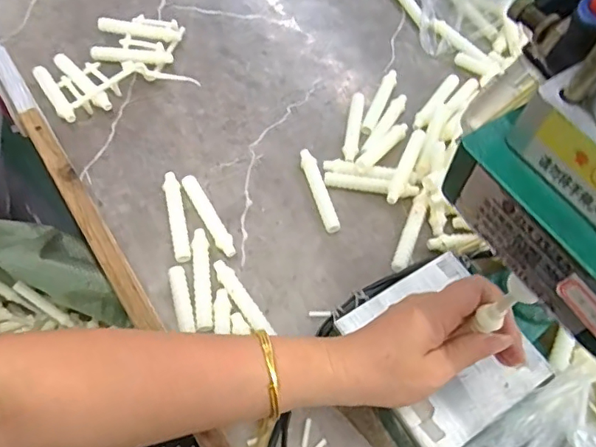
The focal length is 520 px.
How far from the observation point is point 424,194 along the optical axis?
1.683 feet

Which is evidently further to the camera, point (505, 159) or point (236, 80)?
point (236, 80)

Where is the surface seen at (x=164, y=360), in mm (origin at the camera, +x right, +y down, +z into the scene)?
(-79, 81, 311)

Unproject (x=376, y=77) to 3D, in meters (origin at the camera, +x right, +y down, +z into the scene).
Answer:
(0.091, -0.170, 0.606)

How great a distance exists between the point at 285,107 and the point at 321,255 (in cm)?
18.7

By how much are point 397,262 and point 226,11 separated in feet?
1.300

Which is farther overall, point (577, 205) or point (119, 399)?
point (119, 399)

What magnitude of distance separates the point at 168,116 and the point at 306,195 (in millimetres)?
174

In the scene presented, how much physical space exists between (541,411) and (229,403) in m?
0.241

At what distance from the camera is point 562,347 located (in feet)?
1.372

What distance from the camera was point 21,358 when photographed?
28.7cm

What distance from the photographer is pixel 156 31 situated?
1.938 ft

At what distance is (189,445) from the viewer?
0.510 metres

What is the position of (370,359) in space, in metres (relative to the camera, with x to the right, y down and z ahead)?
(0.045, 0.085, 0.324)

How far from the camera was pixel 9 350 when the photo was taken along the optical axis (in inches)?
11.39

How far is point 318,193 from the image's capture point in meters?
0.507

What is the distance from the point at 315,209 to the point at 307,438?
21.1 centimetres

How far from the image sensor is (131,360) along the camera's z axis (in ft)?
1.001

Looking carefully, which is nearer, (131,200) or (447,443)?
(447,443)

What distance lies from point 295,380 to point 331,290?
151mm

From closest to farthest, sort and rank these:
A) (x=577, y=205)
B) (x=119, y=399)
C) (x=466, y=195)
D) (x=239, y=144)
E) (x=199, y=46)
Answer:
(x=577, y=205) → (x=466, y=195) → (x=119, y=399) → (x=239, y=144) → (x=199, y=46)

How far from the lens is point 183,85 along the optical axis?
576 millimetres

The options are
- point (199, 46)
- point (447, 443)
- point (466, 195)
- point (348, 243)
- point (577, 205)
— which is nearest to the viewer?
point (577, 205)
